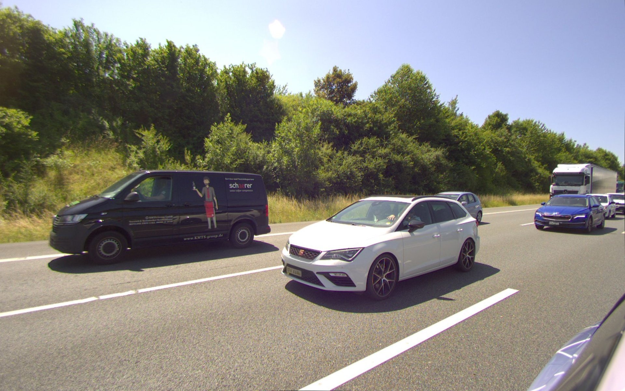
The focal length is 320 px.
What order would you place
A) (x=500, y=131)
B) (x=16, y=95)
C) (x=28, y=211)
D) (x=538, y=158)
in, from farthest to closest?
1. (x=538, y=158)
2. (x=500, y=131)
3. (x=16, y=95)
4. (x=28, y=211)

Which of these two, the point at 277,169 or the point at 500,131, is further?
the point at 500,131

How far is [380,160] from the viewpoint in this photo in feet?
82.4

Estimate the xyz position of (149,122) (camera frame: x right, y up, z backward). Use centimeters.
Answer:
(-1044, 439, -2127)

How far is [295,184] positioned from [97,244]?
14632 millimetres

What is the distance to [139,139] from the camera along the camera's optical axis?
20.9 meters

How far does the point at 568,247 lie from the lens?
29.3ft

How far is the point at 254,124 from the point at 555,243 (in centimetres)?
2048

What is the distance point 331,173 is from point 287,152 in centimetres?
368

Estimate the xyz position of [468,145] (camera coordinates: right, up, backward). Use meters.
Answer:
(18.42, 5.07, -37.12)

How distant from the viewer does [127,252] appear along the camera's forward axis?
21.8 feet

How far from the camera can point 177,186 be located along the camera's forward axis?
7349mm

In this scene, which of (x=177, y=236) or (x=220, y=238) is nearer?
(x=177, y=236)

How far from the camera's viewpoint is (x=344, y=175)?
78.0 feet

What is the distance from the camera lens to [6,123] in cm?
1415

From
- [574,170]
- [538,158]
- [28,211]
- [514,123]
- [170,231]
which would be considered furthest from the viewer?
[538,158]

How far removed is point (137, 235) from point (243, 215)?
2.49 m

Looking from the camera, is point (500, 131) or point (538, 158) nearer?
point (500, 131)

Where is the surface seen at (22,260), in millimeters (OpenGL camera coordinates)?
(-5924, -1376, -6711)

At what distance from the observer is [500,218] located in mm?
17283

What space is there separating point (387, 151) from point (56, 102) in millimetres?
23385

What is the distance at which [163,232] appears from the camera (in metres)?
7.08

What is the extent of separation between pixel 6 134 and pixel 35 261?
11079 millimetres
